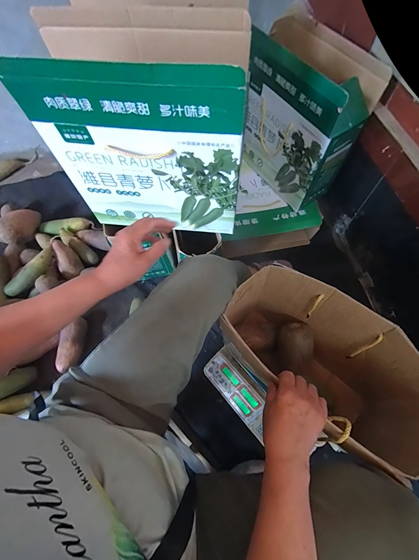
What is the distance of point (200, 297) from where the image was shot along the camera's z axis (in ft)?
1.25

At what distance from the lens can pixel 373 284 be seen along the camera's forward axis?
0.76m

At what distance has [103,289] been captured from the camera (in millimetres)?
344

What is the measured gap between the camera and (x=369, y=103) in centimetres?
56.5

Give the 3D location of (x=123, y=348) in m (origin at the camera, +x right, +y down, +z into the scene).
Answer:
(-0.134, 0.106, 0.388)

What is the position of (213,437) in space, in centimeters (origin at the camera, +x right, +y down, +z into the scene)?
(1.0, 41.3, 65.5)

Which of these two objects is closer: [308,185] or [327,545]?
[327,545]

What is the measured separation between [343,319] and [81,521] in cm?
49.0

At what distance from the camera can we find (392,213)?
658 mm

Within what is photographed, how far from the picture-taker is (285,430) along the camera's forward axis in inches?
13.07

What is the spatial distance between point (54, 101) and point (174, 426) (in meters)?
0.73

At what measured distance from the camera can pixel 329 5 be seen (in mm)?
738

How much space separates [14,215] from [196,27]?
0.82m

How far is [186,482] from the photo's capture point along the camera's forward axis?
12.98 inches

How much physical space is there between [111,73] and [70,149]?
18.2 cm

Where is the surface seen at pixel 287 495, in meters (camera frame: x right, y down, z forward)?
(0.091, 0.251, 0.291)

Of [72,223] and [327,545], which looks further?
[72,223]

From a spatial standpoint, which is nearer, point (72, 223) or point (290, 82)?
point (290, 82)

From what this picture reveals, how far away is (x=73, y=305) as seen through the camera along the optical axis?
33.3 cm

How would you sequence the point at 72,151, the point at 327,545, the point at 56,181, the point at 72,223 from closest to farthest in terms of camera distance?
the point at 327,545, the point at 72,151, the point at 72,223, the point at 56,181

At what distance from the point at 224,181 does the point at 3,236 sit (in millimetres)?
799

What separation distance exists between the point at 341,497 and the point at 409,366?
23.7 centimetres

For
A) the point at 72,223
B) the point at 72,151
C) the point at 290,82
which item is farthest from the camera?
the point at 72,223
